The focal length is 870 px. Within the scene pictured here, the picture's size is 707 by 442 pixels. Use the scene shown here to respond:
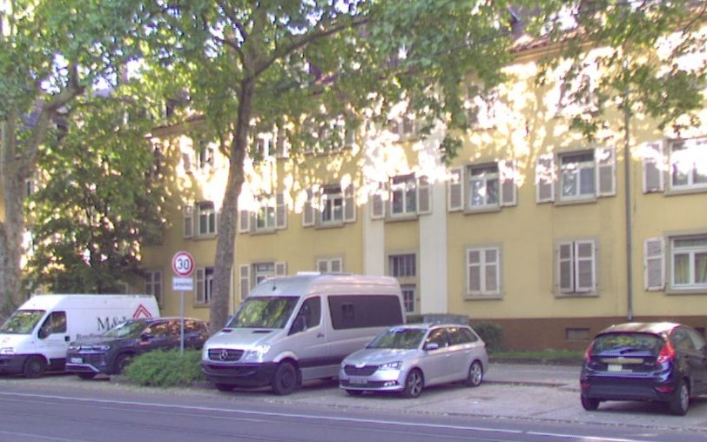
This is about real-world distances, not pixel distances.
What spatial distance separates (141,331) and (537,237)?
1339 cm

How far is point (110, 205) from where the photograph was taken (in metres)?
37.7

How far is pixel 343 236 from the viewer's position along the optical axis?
34177 millimetres

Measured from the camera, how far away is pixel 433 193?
31.8 meters

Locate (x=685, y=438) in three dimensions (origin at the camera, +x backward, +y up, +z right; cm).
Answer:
(-1073, -261, 408)

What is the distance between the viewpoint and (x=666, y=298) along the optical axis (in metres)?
26.8

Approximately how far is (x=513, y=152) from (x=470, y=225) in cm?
284

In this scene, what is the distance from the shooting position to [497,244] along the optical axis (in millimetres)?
30262

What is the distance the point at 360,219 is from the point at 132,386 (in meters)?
14.8

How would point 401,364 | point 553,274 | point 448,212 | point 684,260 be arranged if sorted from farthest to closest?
point 448,212 → point 553,274 → point 684,260 → point 401,364

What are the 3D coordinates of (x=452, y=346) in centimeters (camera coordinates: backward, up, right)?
(-1882, -266, 213)

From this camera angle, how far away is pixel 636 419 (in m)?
13.6

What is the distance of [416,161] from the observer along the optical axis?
106 ft

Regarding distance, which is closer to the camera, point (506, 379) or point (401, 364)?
point (401, 364)

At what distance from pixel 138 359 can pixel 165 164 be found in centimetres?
2030

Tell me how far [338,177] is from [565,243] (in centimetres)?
973

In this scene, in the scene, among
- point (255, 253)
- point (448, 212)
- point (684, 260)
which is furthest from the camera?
point (255, 253)

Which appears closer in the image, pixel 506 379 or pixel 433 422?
pixel 433 422

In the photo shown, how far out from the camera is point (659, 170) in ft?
89.6

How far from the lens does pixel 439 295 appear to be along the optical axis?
103ft

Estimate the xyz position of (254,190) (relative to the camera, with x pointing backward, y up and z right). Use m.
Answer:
(-37.05, 1.21, -4.25)

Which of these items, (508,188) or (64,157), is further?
(64,157)

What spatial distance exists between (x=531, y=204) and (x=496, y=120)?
320 centimetres
